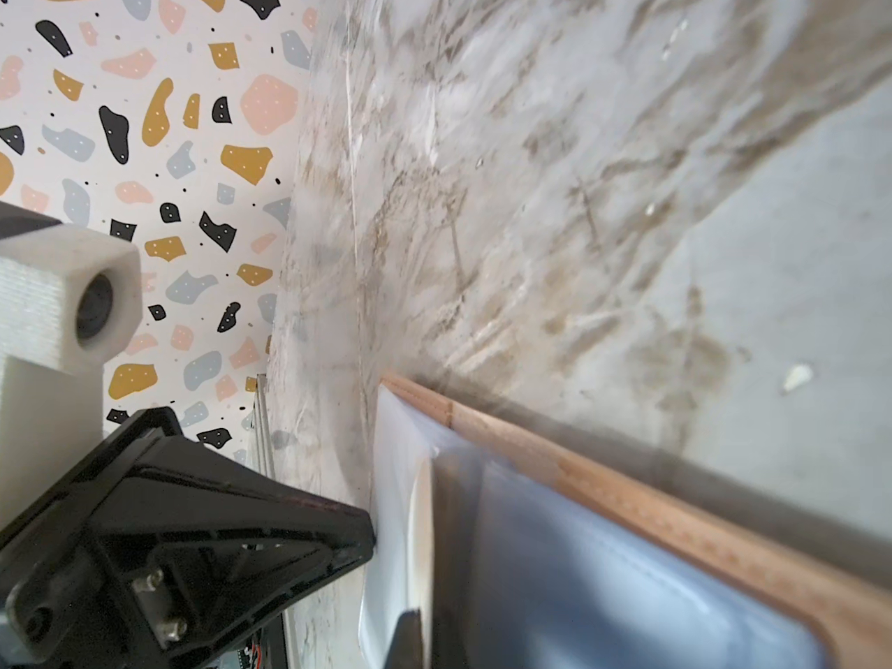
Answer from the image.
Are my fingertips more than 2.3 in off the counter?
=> no
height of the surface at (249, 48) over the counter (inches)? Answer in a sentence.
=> It's 2.2 in up.
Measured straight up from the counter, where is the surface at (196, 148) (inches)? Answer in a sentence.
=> Its height is 3.8 in.
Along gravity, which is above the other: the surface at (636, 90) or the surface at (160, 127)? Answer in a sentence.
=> The surface at (160, 127) is higher.
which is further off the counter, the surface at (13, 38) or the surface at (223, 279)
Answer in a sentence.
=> The surface at (13, 38) is higher.
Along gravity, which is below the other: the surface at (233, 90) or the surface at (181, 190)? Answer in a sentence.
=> It's the surface at (233, 90).
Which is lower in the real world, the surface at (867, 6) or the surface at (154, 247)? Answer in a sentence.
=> It's the surface at (867, 6).
